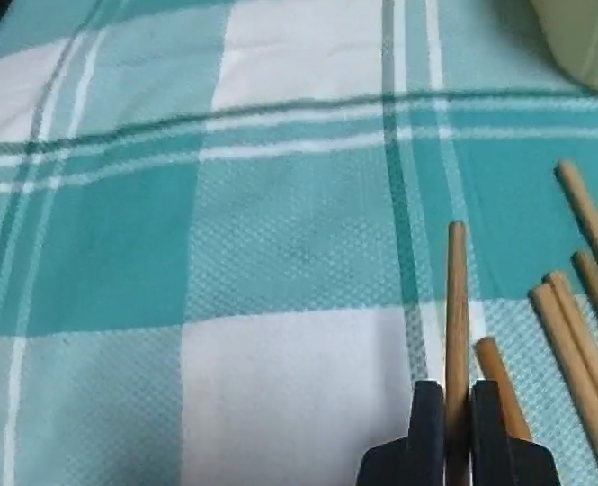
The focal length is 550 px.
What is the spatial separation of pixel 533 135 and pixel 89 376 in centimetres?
19.5

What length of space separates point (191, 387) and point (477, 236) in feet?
0.37

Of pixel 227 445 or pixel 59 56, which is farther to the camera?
pixel 59 56

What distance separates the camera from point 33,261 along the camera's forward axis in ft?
0.71

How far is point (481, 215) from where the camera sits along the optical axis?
0.19m

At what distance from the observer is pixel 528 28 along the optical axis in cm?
23.9

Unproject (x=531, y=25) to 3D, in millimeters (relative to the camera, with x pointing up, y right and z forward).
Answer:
(108, 108, 240)

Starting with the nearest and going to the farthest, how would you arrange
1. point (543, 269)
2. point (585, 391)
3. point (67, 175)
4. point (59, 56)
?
point (585, 391)
point (543, 269)
point (67, 175)
point (59, 56)

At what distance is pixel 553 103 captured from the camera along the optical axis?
21.4cm

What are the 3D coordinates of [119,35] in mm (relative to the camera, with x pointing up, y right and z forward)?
(110, -104, 280)

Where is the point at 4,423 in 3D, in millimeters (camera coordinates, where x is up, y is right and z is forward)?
(-65, -118, 185)

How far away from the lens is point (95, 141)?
24.3cm

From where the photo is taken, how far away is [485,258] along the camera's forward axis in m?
0.18

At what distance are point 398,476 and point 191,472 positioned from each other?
0.11m

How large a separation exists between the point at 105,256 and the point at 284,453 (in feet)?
0.34

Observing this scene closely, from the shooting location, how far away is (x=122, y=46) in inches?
10.82

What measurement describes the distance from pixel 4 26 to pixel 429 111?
11.47 inches

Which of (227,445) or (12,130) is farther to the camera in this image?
(12,130)

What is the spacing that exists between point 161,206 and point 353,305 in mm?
88

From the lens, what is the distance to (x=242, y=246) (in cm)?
20.3

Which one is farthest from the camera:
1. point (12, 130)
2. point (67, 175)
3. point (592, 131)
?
point (12, 130)

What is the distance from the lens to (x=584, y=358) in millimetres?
157

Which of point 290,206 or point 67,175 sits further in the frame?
point 67,175
